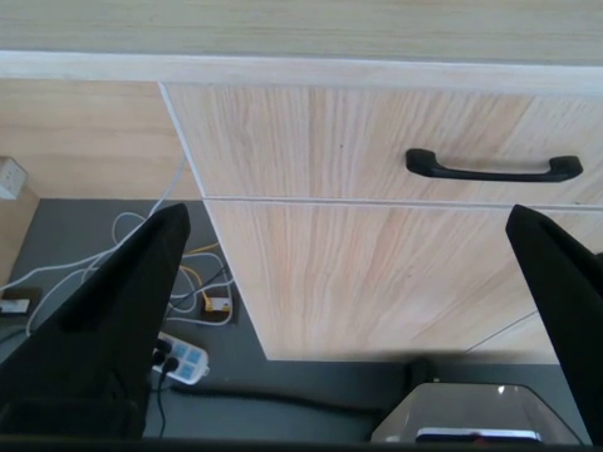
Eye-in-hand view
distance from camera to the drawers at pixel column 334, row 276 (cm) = 49
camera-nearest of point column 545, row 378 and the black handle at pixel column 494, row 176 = black handle at pixel column 494, row 176
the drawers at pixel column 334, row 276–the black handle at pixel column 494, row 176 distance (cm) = 25
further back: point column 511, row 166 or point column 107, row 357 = point column 511, row 166
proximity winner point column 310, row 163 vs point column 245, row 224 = point column 310, row 163
